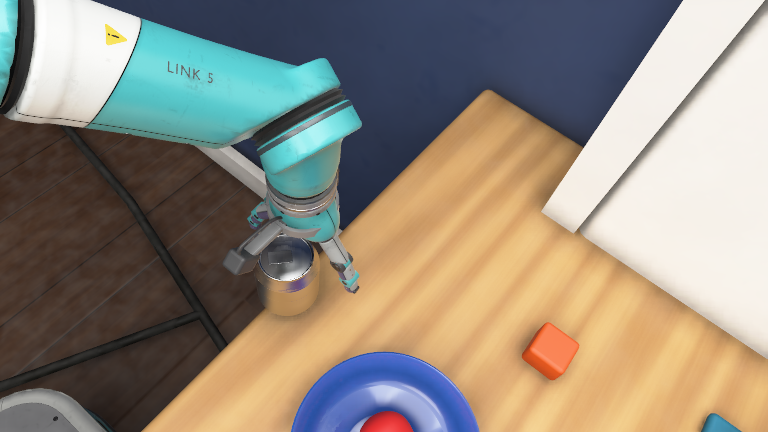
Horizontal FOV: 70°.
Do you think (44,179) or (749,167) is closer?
(749,167)

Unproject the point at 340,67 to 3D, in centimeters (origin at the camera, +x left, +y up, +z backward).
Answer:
(8.3, 28.3, -105.3)

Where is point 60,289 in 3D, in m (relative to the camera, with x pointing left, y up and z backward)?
(0.830, -0.189, -1.416)

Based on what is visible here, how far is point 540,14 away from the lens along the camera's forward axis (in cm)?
71.5

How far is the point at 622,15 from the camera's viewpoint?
64.9 centimetres

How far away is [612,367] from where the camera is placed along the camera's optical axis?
2.062 feet

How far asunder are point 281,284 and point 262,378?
11.0cm

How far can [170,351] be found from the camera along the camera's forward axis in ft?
4.482

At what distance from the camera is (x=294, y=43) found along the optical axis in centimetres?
109.6

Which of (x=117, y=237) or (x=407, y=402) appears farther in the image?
(x=117, y=237)

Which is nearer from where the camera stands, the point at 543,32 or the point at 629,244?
the point at 629,244

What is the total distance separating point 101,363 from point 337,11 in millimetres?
1004

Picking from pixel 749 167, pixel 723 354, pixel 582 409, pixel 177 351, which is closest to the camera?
pixel 749 167

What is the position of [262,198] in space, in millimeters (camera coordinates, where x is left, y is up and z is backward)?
(359, 52, -1630)

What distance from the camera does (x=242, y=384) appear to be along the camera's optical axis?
1.873ft

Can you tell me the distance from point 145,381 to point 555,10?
1.201 m

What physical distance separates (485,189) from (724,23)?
0.347m

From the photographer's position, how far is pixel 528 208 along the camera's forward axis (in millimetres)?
732

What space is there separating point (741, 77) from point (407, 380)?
0.414 meters

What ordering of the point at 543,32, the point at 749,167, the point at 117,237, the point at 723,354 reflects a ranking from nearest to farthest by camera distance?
the point at 749,167
the point at 723,354
the point at 543,32
the point at 117,237

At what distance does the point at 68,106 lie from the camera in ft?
0.868

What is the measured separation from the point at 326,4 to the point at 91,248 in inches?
38.43

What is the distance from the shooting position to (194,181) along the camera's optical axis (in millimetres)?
1633
